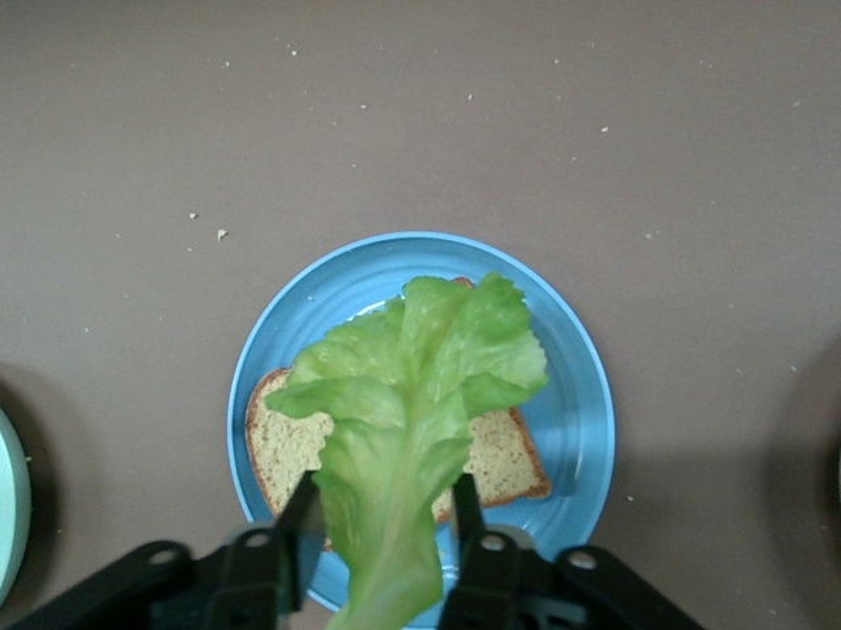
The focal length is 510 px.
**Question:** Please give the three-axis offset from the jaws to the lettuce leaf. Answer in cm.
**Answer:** right: 0.4 cm, then up: 4.3 cm, then back: 0.3 cm

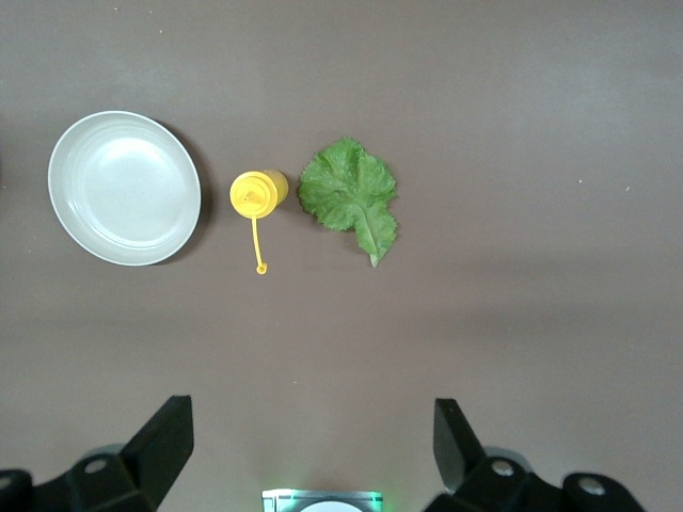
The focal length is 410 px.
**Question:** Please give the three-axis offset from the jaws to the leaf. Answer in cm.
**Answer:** right: 1.9 cm, then up: 10.9 cm, then forward: 38.8 cm

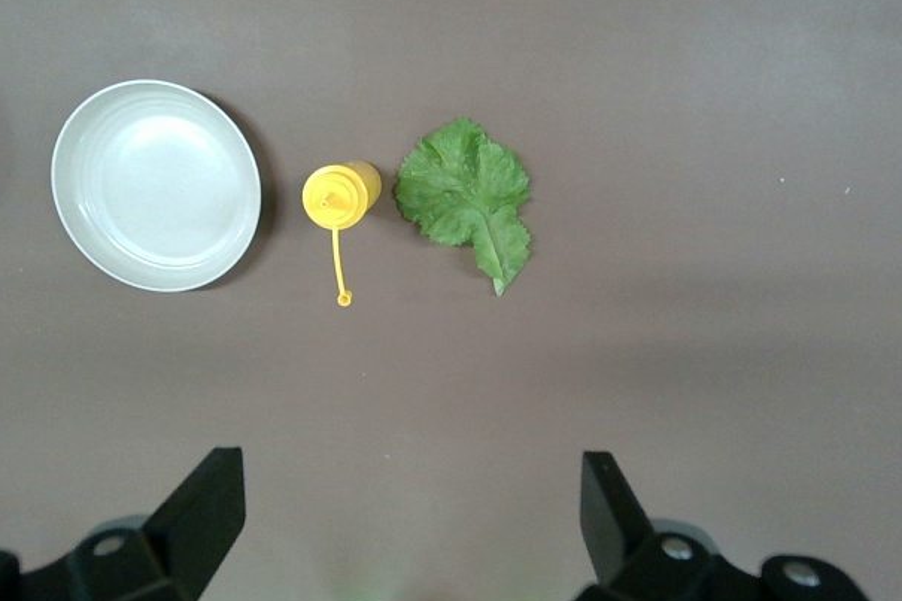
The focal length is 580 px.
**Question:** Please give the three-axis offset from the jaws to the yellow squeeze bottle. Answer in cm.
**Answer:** left: 6.8 cm, then up: 7.4 cm, then forward: 25.6 cm

